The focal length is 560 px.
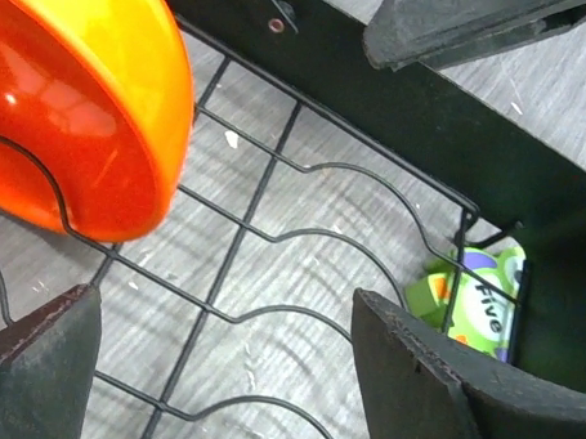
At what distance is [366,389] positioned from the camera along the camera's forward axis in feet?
0.462

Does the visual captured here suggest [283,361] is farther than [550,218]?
No

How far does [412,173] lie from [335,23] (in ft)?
0.279

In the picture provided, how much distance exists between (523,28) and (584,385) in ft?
0.444

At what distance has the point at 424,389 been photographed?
0.099 meters

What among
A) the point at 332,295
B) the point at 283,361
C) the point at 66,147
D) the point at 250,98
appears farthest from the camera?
the point at 250,98

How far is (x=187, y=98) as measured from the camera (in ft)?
0.464

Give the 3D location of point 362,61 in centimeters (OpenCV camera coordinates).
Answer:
(2.6, -6.2, 22.1)

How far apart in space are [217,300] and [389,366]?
0.107 m

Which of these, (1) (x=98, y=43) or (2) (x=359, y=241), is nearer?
(1) (x=98, y=43)

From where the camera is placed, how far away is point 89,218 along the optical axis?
18.2 centimetres

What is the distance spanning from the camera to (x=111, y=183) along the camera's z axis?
0.584ft

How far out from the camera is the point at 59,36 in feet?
0.340

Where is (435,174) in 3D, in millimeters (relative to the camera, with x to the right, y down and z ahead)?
(64, -20, 260)

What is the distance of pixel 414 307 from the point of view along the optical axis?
249 millimetres

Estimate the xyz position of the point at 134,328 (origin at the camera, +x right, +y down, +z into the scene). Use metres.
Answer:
(-0.058, 0.040, 0.197)

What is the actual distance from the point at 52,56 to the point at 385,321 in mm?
130

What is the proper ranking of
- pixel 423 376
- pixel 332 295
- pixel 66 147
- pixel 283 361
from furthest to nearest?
pixel 332 295, pixel 283 361, pixel 66 147, pixel 423 376

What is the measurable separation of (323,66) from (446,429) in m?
0.170

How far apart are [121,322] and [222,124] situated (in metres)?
0.100

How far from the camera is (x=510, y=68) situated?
35.5cm

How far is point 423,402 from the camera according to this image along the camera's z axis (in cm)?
10.1
